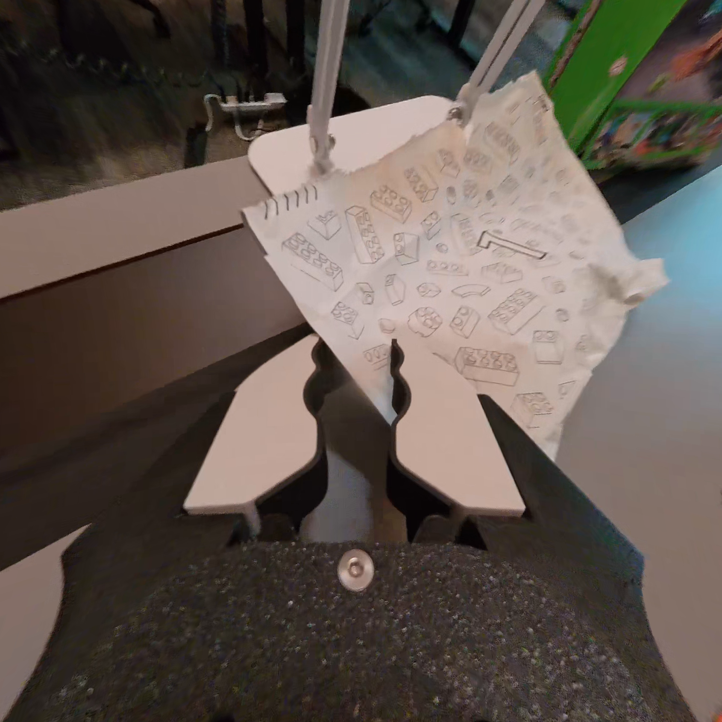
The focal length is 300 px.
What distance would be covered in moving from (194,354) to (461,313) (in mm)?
153

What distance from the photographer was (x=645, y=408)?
21.3 centimetres

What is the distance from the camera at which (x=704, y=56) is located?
235 millimetres

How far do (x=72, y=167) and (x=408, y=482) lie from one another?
157.2 centimetres

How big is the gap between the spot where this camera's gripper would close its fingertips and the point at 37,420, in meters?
0.167

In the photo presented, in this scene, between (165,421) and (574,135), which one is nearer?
(165,421)

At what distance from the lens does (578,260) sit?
0.604ft

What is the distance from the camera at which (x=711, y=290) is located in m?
0.271

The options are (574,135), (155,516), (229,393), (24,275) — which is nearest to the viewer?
(155,516)

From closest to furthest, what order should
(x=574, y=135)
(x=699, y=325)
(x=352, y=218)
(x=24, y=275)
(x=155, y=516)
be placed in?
(x=155, y=516) → (x=352, y=218) → (x=24, y=275) → (x=699, y=325) → (x=574, y=135)

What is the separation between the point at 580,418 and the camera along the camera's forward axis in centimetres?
20.3

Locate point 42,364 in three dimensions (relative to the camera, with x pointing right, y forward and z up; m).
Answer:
(-0.170, 0.162, -0.002)

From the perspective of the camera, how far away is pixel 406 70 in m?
1.625

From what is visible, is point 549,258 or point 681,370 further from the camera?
point 681,370

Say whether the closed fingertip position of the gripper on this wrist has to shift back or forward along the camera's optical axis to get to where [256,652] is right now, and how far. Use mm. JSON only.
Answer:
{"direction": "back", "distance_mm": 103}

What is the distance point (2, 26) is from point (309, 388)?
2275 mm

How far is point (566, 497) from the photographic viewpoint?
0.065 m

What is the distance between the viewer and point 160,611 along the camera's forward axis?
0.144 ft

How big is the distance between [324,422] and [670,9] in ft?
1.194

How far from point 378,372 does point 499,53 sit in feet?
0.879

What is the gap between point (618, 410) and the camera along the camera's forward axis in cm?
20.9

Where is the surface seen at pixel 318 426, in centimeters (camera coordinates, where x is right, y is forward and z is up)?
(-1.1, 8.1, -1.8)

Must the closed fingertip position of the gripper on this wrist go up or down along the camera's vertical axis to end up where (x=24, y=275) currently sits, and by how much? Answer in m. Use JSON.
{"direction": "up", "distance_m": 0.041}

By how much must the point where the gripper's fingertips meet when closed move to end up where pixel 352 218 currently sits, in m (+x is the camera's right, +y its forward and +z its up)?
(-0.003, 0.002, 0.059)

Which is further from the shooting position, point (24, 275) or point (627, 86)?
point (627, 86)

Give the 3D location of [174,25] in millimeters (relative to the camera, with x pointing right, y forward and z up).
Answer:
(-870, 1412, 1566)

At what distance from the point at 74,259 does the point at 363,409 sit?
200mm
